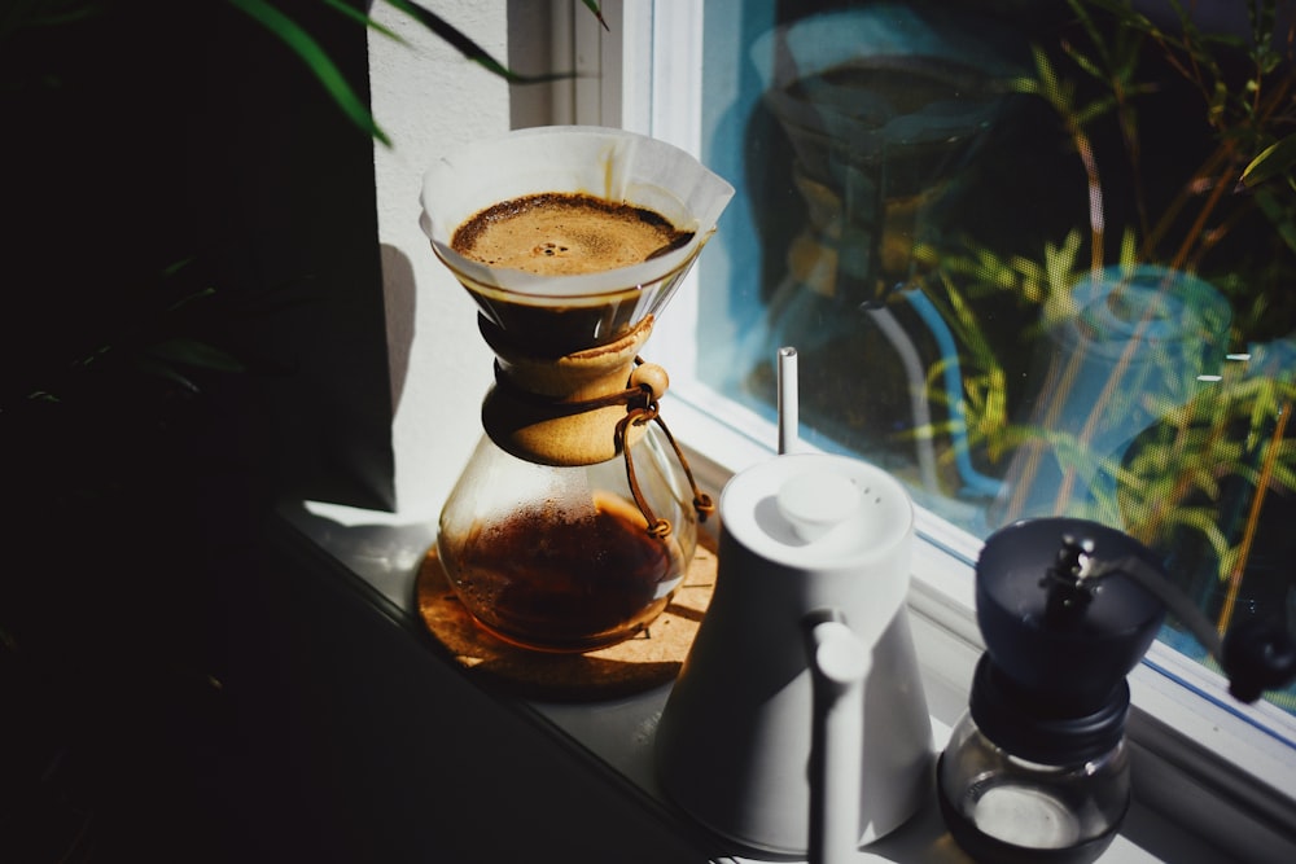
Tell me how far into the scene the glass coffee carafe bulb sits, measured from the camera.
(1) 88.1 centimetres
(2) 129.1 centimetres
1
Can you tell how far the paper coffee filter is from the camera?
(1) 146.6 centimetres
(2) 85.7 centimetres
2
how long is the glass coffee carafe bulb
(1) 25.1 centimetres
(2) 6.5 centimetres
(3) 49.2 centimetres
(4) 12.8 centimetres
4
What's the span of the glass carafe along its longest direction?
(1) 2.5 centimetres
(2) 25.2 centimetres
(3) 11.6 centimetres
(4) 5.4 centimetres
2
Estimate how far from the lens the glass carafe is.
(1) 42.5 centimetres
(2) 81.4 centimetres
2
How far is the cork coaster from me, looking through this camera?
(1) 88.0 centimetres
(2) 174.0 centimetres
1
